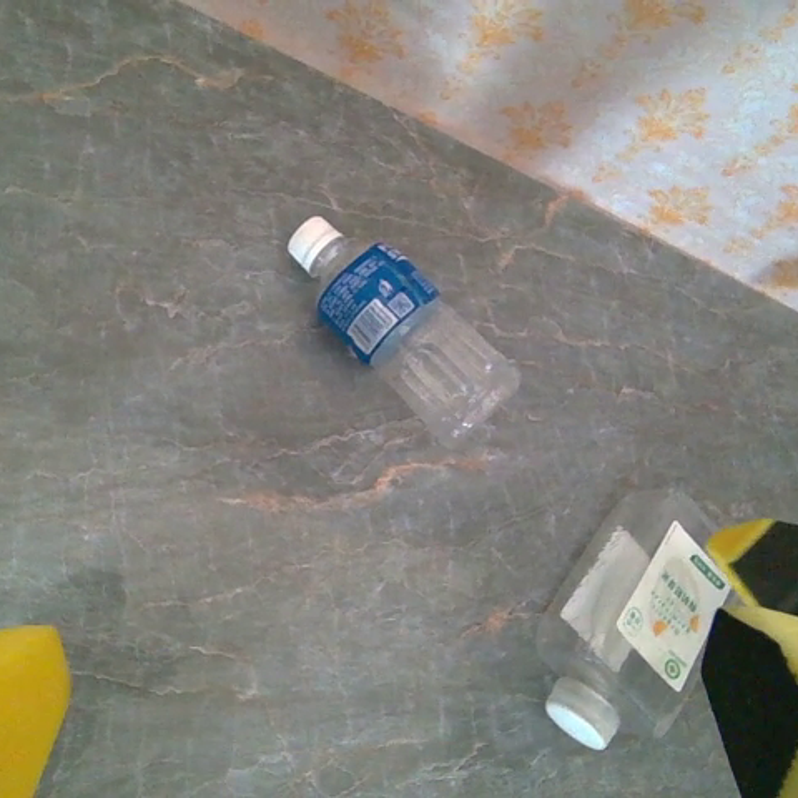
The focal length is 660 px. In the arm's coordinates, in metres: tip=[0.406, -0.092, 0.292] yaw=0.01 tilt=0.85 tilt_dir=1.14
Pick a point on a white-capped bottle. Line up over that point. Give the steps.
White-capped bottle: pixel (379, 306)
Going straight down, the gripper lands at: (153, 615)
Error right in the picture: about 0.101 m
Error up in the picture: about 0.165 m
Picture right, in the arm's axes = (cos(yaw), sin(yaw)) = (cos(0.01), sin(0.01)) = (1.000, 0.010)
Picture up, in the arm's axes = (-sin(yaw), cos(yaw)) = (-0.010, 1.000)
Move = error right * picture right + error up * picture up = 0.101 * (1.000, 0.010) + 0.165 * (-0.010, 1.000) = (0.099, 0.166) m
New position = tip + move = (0.406, -0.092) + (0.099, 0.166) = (0.505, 0.074) m
Distance to move = sqrt(0.099^2 + 0.166^2) = 0.193 m
Already lined up (within 0.02 m)? 0.193 >= 0.02, so no
